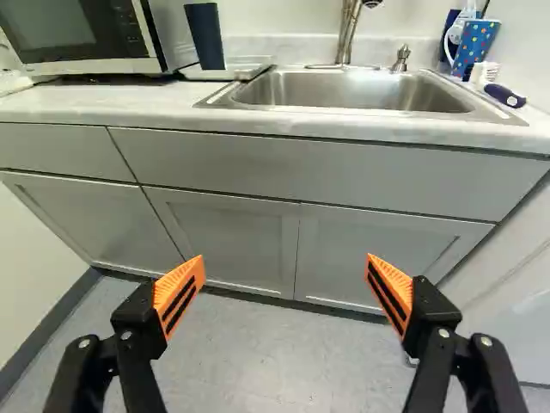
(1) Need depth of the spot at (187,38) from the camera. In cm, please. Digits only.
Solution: 59.4
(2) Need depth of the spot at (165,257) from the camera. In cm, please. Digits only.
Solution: 83.4
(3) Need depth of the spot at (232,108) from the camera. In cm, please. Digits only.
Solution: 40.3
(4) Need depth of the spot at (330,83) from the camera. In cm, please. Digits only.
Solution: 70.1
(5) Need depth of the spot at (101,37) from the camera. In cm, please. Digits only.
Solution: 50.9
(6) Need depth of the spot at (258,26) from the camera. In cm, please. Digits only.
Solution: 75.3
